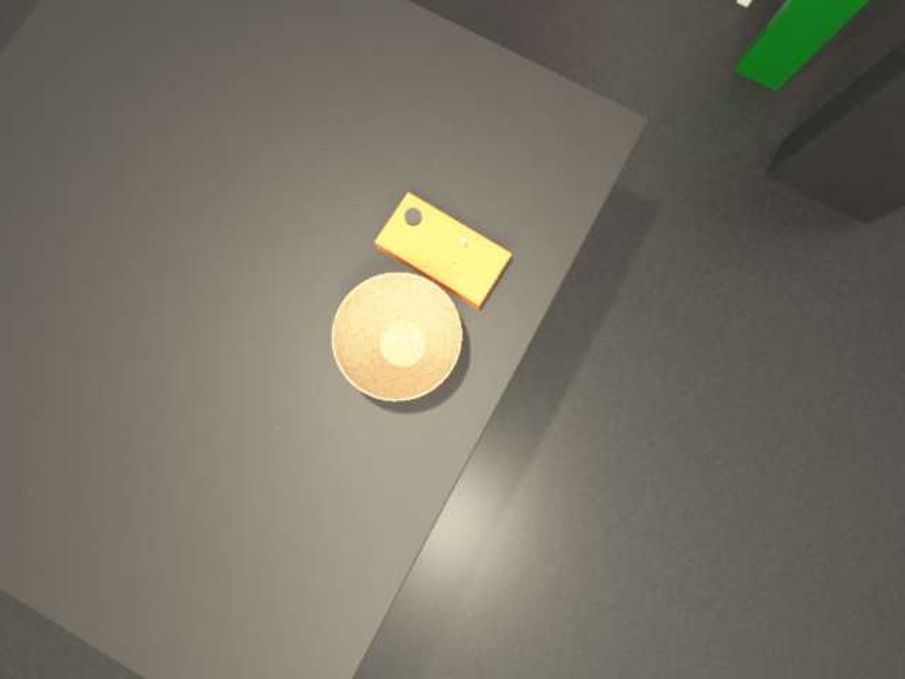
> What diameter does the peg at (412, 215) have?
0.03 metres
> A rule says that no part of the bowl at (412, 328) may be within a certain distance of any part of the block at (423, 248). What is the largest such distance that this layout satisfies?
0.04 metres
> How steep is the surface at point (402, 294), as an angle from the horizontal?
59 degrees
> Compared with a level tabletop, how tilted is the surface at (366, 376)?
61 degrees
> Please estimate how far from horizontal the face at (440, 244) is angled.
0 degrees
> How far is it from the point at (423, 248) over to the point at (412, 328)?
0.12 metres
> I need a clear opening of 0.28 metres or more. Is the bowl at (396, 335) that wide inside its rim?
No
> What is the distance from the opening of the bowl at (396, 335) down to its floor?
0.09 metres
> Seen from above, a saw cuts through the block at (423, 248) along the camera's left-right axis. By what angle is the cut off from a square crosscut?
59 degrees
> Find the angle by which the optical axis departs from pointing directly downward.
8 degrees
